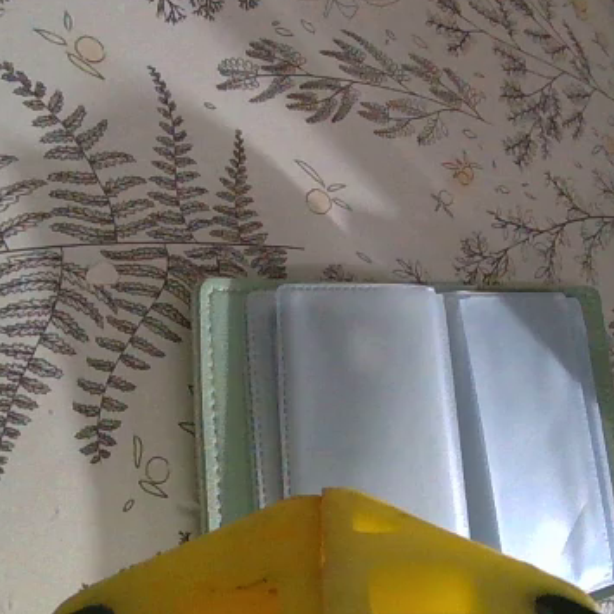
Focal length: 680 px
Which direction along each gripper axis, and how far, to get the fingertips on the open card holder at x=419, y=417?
right: 2.7 cm, down: 3.8 cm, forward: 7.5 cm
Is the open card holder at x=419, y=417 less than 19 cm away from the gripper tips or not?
yes
